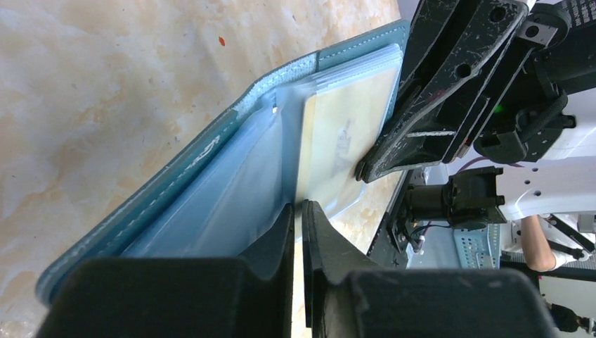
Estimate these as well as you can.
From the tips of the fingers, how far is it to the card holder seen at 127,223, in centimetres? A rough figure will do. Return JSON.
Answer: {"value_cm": 8}
